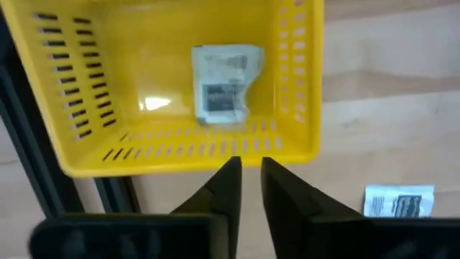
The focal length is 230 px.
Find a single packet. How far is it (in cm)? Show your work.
Pixel: (400, 201)
Endpoints: (363, 201), (434, 201)
Size in the image = 434 - 363 = 71 px
Real size ~ 6.2 cm
Depth = focal length * real size / size in the image = 230 * 6.2 / 71 = 20.1 cm
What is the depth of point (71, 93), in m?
0.14
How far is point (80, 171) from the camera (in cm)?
14.0
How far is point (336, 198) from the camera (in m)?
0.21
